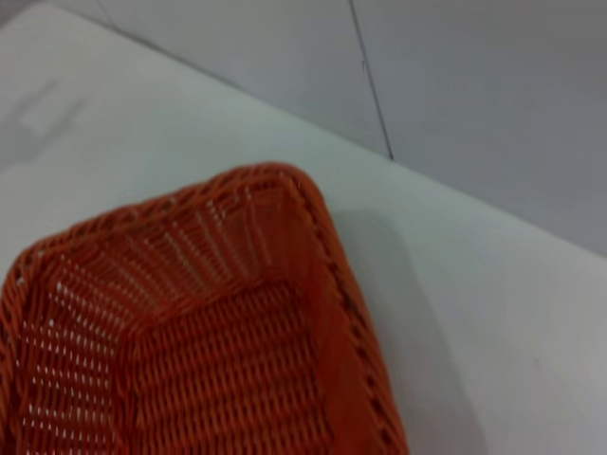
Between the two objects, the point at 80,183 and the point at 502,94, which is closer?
the point at 502,94

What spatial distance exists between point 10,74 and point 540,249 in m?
0.677

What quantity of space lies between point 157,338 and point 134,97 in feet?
1.018

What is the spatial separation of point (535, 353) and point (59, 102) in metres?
0.587

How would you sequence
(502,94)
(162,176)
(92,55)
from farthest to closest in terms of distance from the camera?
(92,55) → (162,176) → (502,94)

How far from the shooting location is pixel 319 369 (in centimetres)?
42.1

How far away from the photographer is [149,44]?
0.700m

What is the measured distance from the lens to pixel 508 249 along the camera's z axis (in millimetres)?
440

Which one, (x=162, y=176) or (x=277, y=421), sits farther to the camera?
(x=162, y=176)

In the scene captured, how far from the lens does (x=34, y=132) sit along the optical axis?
667mm

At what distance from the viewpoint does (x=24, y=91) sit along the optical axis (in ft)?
2.358

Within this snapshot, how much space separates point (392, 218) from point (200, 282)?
0.169m

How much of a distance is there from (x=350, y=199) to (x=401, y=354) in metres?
0.148

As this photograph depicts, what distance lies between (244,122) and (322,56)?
0.535 feet

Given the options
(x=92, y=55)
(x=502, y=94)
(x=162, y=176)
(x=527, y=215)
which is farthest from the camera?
(x=92, y=55)

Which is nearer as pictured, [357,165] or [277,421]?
[277,421]

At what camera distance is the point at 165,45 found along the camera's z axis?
0.675 meters

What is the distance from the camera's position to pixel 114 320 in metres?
0.473

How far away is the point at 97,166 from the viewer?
609 millimetres

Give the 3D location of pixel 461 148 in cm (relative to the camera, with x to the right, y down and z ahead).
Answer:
(11.1, -5.9, 42.1)

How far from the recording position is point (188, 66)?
0.666 meters

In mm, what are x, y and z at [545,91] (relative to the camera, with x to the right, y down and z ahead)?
(130, -76, 318)

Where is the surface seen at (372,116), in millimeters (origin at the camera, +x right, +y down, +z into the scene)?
(51, -93, 471)
